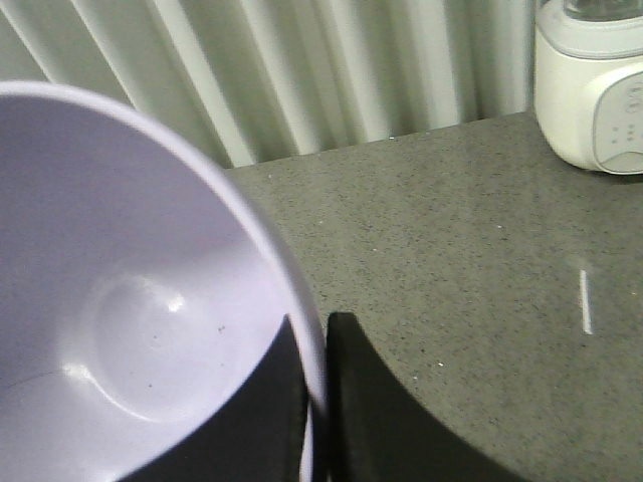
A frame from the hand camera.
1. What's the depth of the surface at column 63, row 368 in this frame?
Approx. 0.160 m.
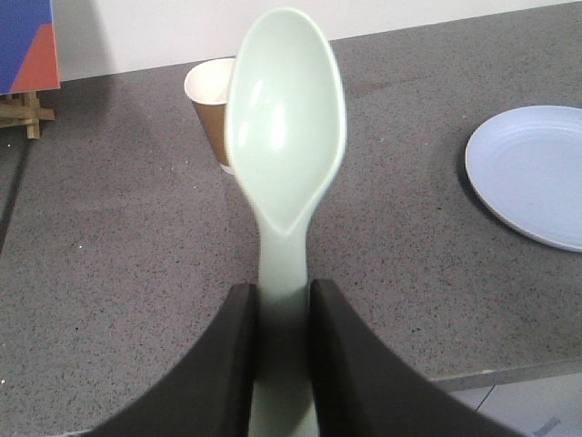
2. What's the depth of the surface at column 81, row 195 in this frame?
Approx. 0.604 m.
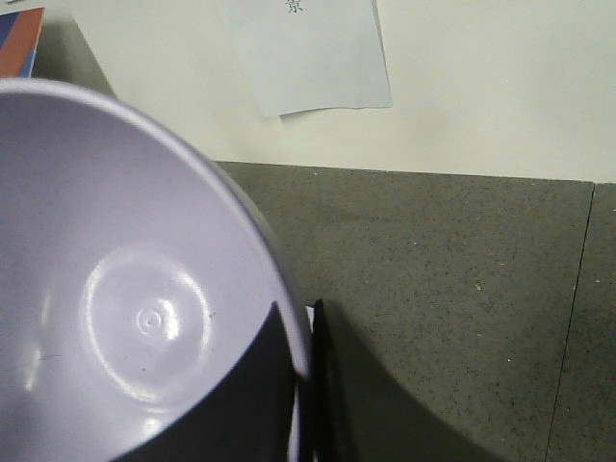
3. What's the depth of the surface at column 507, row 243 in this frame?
Approx. 0.555 m.
